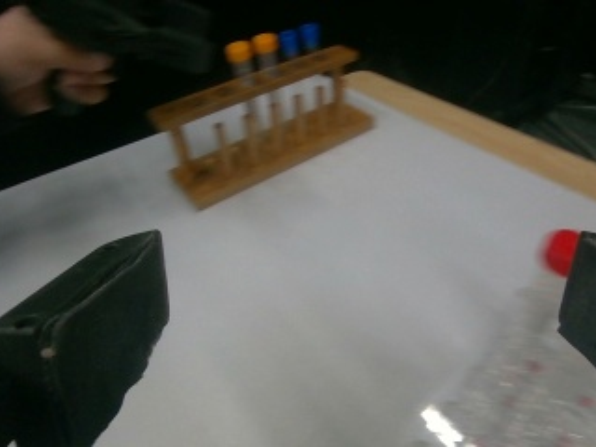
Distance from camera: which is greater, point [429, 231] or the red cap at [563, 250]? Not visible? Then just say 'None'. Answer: Point [429, 231].
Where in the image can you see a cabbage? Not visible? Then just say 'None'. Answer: None
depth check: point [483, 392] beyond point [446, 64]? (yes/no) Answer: No.
